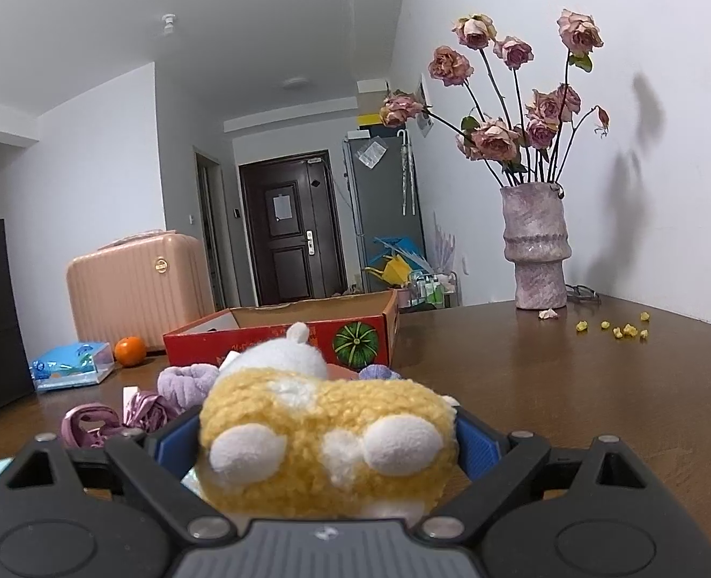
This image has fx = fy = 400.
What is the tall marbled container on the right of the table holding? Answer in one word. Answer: Flowers
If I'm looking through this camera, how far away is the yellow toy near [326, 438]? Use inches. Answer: 4.2 inches
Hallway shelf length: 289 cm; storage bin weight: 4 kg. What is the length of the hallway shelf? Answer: 289 cm
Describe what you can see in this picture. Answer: A gripper holds a fluffy yellow and white plush toy over a brown table with a red box, an orange fruit, scrunchies and a vase of dried-looking pink roses, with a peach suitcase and a dark door behind.
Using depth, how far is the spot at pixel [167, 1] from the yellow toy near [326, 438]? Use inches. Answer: 115.4 inches
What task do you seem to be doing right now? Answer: Gripping a plush toy
